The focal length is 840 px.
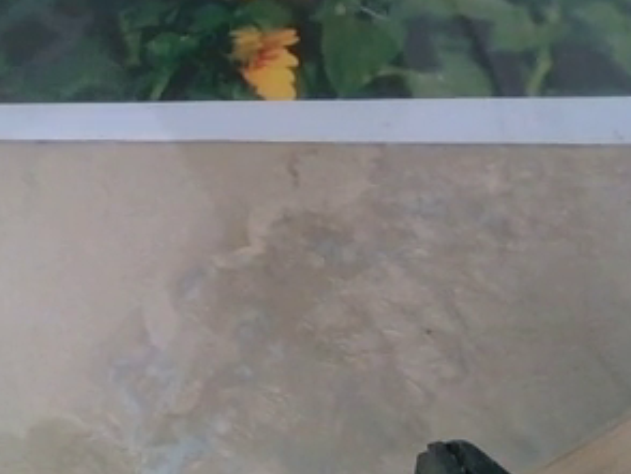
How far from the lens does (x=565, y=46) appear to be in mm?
252

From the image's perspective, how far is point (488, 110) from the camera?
0.811 ft

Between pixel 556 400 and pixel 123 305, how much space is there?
120 millimetres

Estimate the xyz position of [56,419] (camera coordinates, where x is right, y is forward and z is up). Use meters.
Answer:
(-0.073, 0.232, -0.052)

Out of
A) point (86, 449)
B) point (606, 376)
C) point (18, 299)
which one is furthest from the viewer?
point (18, 299)

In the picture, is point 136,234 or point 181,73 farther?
point 181,73

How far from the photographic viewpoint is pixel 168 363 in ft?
0.764

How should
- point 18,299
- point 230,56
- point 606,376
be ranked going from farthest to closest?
point 230,56 → point 18,299 → point 606,376

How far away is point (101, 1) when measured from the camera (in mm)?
312

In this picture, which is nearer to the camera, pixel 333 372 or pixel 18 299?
pixel 333 372

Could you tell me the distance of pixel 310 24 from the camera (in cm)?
28.0

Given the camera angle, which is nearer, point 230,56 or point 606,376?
point 606,376

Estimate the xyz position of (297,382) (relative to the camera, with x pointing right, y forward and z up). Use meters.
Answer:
(-0.005, 0.222, -0.038)

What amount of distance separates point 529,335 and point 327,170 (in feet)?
0.245

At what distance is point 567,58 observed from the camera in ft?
0.817

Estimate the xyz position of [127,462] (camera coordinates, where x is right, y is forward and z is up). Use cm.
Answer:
(-5.0, 22.2, -6.0)

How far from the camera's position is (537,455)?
20.0 centimetres

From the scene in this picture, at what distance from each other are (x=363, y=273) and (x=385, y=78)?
2.60 inches

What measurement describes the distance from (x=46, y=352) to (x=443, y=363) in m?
0.114

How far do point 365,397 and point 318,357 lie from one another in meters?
0.017

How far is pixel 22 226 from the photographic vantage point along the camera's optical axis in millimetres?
269

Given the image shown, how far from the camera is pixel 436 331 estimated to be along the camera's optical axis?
220 millimetres

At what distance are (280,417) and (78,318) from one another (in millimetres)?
71
